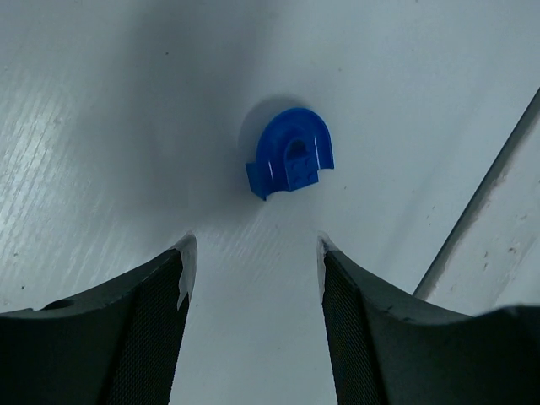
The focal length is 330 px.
point (88, 27) observed depth (cm) ... 13
point (504, 19) distance from point (211, 180) (cm) ... 21
point (510, 229) or point (190, 319) nearer camera ... point (190, 319)
